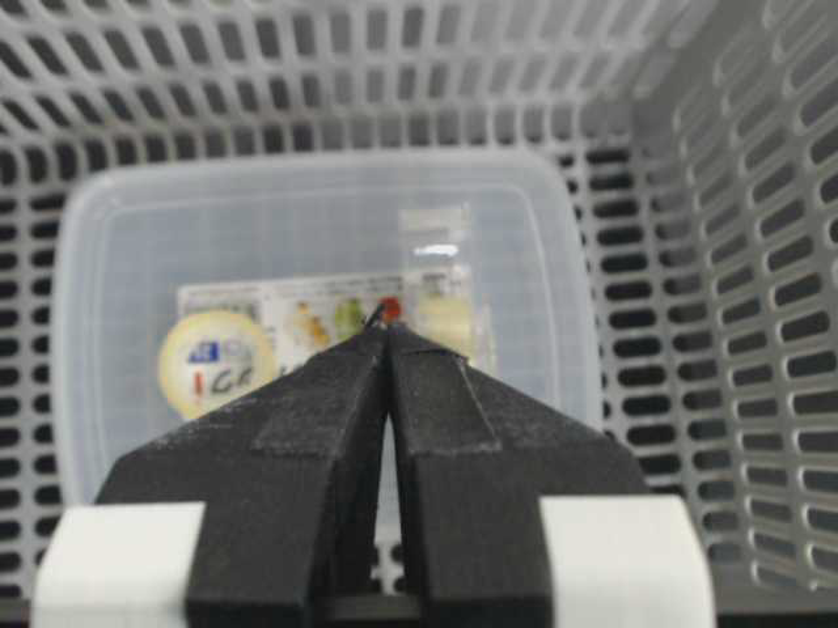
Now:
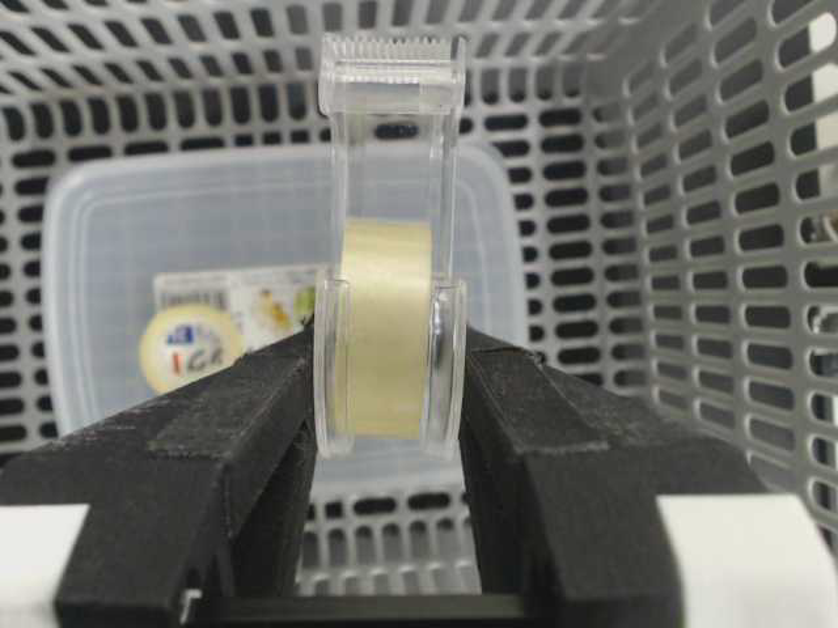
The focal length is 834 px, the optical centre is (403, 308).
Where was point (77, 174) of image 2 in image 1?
[100, 180]
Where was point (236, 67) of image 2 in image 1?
[271, 96]
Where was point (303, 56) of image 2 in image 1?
[342, 86]
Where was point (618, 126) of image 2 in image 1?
[671, 159]
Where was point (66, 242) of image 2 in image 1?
[82, 252]
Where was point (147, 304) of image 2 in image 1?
[168, 318]
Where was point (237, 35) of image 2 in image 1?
[277, 53]
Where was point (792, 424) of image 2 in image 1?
out of view
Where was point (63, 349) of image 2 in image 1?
[71, 373]
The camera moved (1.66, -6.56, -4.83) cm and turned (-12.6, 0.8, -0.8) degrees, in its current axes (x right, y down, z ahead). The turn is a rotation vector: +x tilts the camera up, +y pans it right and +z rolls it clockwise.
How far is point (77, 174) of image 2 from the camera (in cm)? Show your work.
Same point in image 1: (100, 180)
Lens distortion: small
Without the rotation = (100, 180) rotated by (12.6, -0.8, 0.8) degrees = (71, -24)
Parallax in y = -24 - 174 = -198 px
Pixels from centre = -24 - 308 = -332 px
Depth = (focal length * move down - pixels from centre * move ahead) / parallax = (834 * (-6.56) - (-332) * (-4.83)) / (-198) = (-5471.04 - 1603.56) / (-198) = -7074.6 / (-198) = 35.7 cm
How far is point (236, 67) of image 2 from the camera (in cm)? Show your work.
Same point in image 1: (271, 96)
Lens distortion: small
Without the rotation = (271, 96) rotated by (12.6, -0.8, 0.8) degrees = (252, -117)
Parallax in y = -117 - 67 = -184 px
Pixels from centre = -117 - 308 = -425 px
Depth = (focal length * move down - pixels from centre * move ahead) / parallax = (834 * (-6.56) - (-425) * (-4.83)) / (-184) = (-5471.04 - 2052.75) / (-184) = -7523.79 / (-184) = 40.9 cm
